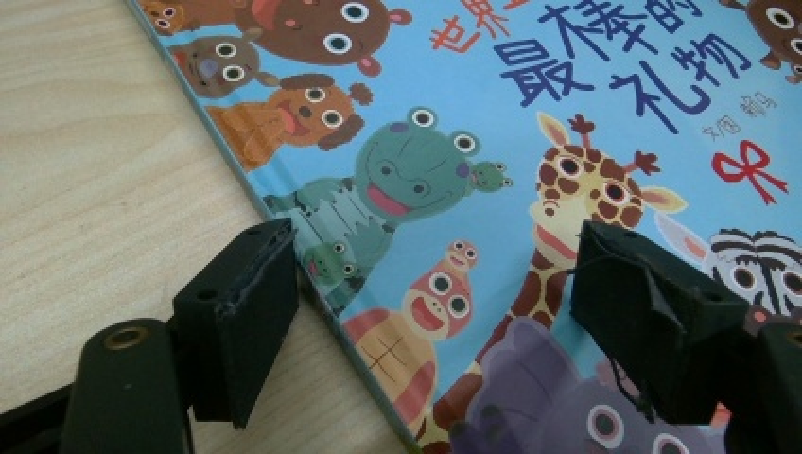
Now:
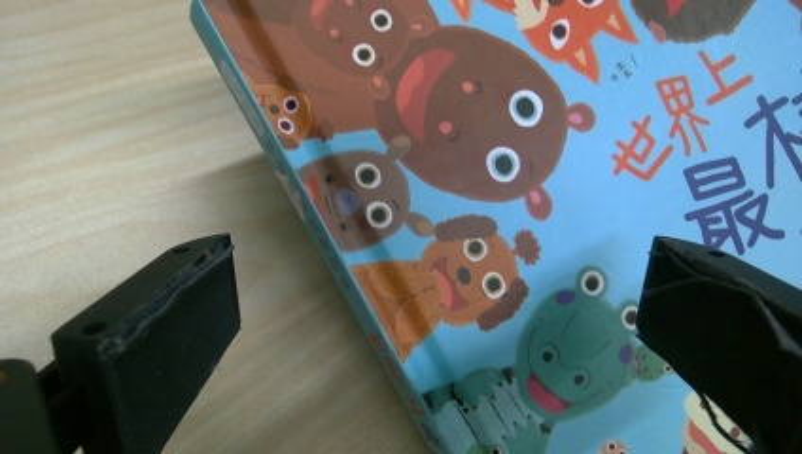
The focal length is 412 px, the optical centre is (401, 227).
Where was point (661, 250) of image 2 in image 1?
on the gripper
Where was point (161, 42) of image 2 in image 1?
out of view
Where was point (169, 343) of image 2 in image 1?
on the gripper
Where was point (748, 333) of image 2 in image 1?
on the gripper
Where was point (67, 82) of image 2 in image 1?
out of view
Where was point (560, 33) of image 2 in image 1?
out of view
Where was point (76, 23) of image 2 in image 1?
out of view
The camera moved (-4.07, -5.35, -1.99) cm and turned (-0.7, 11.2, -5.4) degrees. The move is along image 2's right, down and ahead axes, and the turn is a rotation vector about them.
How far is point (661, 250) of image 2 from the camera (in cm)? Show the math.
In image 1: it moves with the camera, so can't triangulate
Depth ≈ 8.0 cm
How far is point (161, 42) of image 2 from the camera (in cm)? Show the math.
In image 1: out of view, so can't triangulate
Depth ≈ 14.7 cm
